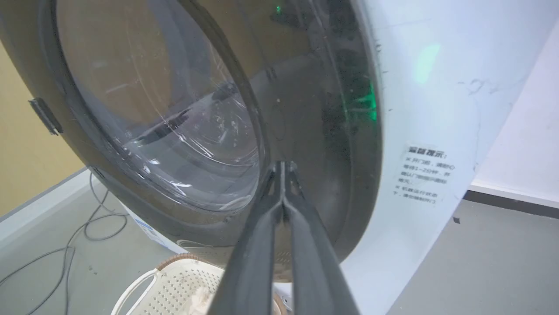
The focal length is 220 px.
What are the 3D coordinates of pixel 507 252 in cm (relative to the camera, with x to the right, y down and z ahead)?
(63.2, 26.3, 54.9)

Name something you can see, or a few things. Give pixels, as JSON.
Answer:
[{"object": "door", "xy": [306, 109]}]

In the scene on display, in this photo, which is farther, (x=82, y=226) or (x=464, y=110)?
(x=82, y=226)

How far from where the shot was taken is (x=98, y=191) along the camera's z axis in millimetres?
901

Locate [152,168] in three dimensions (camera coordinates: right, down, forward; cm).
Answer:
(-21.6, 2.1, 36.5)

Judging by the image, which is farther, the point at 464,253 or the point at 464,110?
the point at 464,253

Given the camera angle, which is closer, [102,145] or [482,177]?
[102,145]

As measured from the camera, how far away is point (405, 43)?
118 millimetres

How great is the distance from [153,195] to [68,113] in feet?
0.581

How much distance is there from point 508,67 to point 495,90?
1.3 centimetres

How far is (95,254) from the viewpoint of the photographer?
0.659 metres

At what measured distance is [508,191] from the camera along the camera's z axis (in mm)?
616

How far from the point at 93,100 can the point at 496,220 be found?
3.424 ft

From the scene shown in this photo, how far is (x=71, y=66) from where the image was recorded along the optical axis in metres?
0.281

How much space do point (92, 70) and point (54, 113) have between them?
9.9 centimetres

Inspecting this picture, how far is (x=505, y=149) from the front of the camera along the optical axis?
0.563m

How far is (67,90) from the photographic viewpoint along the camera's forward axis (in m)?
0.298

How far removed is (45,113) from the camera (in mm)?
306
